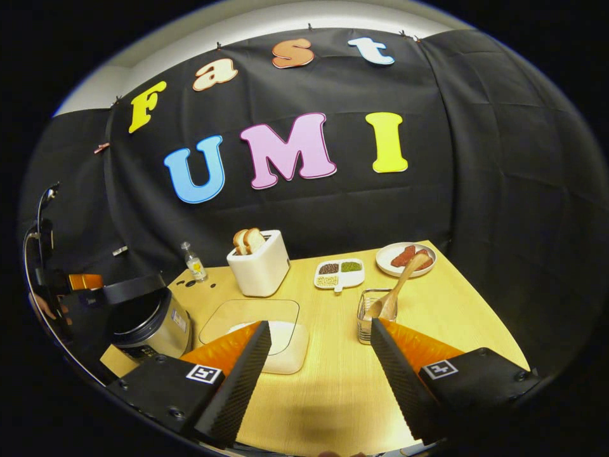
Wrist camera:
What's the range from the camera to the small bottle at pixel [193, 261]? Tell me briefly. Approximately 28.5 inches.
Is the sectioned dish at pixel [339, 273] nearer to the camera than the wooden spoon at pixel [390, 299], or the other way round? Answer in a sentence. Pretty sure it's the wooden spoon.
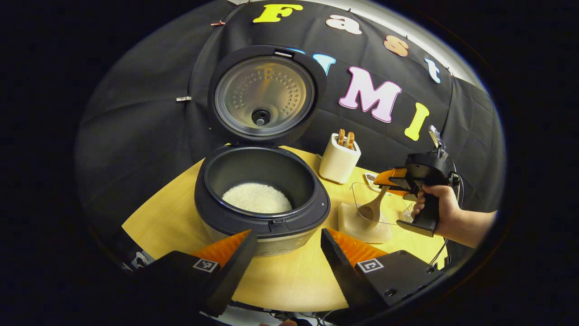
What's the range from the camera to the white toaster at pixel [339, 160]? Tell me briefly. Approximately 20.7 inches.
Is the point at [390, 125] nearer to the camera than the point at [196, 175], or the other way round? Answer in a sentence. Pretty sure it's the point at [196, 175].
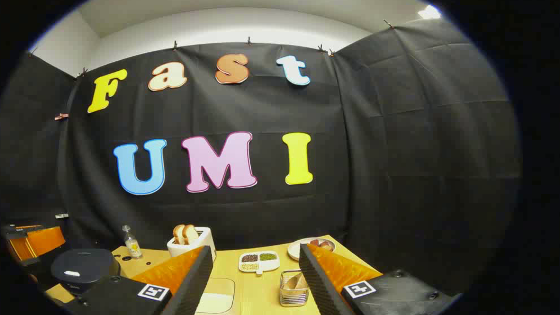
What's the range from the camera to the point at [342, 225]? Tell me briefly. Approximately 43.0 inches.
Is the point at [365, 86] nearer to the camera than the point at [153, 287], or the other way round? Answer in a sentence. Pretty sure it's the point at [153, 287].
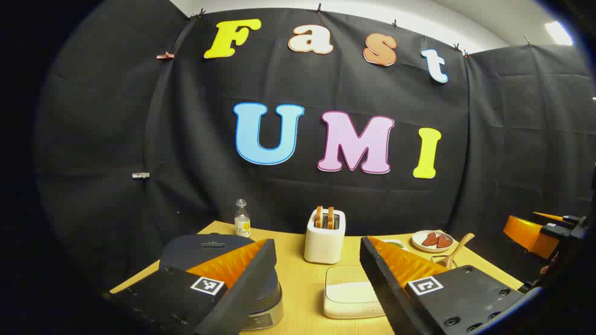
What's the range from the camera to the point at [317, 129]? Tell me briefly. Approximately 33.6 inches.
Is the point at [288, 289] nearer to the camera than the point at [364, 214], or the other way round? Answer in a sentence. Pretty sure it's the point at [288, 289].
